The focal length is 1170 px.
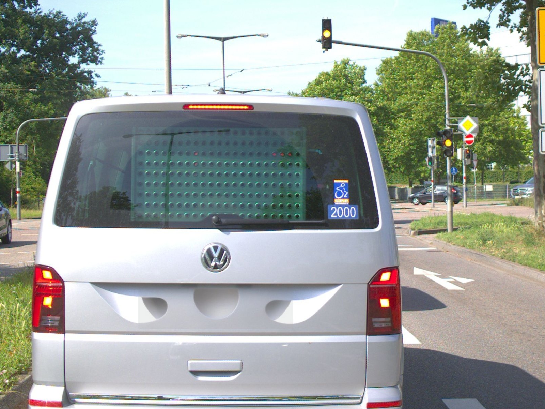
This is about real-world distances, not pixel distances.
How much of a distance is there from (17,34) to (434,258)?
56835 mm

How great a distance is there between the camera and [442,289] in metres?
17.2

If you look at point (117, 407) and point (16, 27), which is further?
point (16, 27)

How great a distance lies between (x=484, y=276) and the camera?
20241 millimetres

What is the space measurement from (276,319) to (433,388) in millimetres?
3506

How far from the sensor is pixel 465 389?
346 inches

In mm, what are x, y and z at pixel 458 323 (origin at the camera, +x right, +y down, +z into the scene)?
(2094, 1331, 13139)

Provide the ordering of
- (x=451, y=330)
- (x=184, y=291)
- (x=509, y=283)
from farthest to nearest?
(x=509, y=283)
(x=451, y=330)
(x=184, y=291)

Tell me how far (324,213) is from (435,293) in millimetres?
11561

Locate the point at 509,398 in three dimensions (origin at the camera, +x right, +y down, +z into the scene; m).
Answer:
(1.72, 1.40, 8.46)

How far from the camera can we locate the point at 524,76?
27.5m

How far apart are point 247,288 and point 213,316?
8.3 inches

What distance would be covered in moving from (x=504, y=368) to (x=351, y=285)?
4.87m

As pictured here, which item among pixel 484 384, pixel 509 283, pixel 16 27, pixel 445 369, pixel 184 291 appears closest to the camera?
pixel 184 291

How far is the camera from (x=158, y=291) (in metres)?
5.35

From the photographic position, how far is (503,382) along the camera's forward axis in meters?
9.21

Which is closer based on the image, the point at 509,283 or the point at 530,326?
the point at 530,326

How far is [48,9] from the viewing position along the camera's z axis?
80109mm

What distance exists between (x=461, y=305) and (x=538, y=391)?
6.20 m

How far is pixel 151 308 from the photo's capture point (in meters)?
5.39

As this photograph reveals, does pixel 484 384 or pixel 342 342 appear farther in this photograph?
pixel 484 384

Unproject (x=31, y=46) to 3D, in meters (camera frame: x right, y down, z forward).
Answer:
(-16.05, -10.44, 77.92)

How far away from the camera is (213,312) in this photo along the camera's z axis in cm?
542
